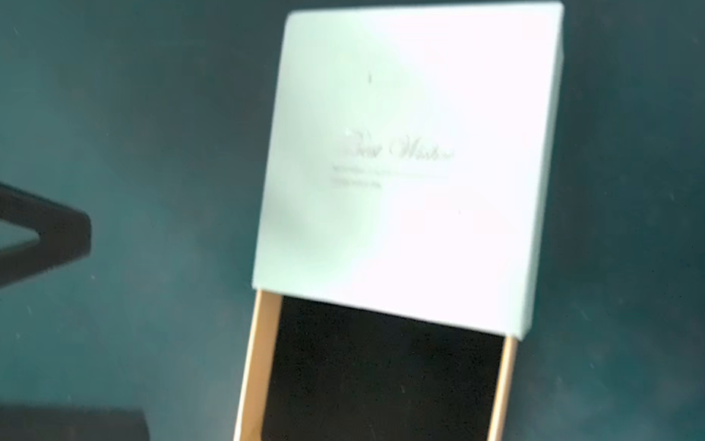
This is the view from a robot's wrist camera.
[request] Is the spot at (106, 273) set back farther from the camera than the jewelry box near (410, 153)?
[reply] yes
[request] Need depth of the spot at (665, 150) from the camera. Report lengths in millimetres. Just the number.
[reply] 173
[request] Tell me which of the spot at (137, 398) and the spot at (42, 217) sits nearer to the lens.
[reply] spot at (42, 217)
[request] Let me check the distance from the jewelry box near (410, 153) to the spot at (699, 390). Report lengths in millimetres. Just the number.
[reply] 117
[request] The spot at (699, 390) is how far from the camera in millimetres? Just the number.
[reply] 159
[request] How far back from the lens is the spot at (583, 161) in millimetres? Just the number.
[reply] 182
